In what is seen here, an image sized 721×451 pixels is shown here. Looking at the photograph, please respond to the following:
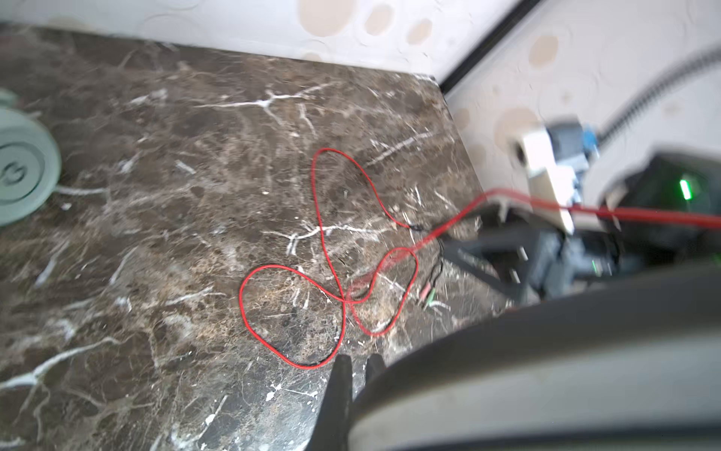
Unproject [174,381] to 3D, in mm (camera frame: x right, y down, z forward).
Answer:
(-198, 157, 273)

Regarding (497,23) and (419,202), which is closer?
(419,202)

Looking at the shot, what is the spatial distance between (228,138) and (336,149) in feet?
0.588

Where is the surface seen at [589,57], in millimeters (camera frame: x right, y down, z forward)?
(464, -315, 504)

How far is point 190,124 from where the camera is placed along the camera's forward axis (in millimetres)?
355

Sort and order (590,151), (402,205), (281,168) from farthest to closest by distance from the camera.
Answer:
(402,205) > (281,168) > (590,151)

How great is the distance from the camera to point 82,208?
27.6 centimetres

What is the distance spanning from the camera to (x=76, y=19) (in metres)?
0.316

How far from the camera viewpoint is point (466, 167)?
650 mm

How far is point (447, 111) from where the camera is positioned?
0.680 meters

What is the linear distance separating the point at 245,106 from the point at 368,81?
28.7cm

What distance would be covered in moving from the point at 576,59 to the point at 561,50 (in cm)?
3.8

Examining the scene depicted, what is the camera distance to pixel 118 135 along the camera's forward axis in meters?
0.311

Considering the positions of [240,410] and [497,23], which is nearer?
[240,410]

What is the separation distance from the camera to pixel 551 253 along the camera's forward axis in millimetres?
212

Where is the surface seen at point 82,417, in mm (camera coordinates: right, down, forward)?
(-257, 168, 235)

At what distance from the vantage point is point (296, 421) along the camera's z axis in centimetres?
31.6

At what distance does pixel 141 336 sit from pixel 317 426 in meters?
0.312

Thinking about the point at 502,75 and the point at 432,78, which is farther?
the point at 432,78

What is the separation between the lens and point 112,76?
32.5 centimetres

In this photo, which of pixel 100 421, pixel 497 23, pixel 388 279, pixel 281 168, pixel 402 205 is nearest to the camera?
pixel 100 421

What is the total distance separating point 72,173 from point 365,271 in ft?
1.252

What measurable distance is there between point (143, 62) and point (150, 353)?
0.356m
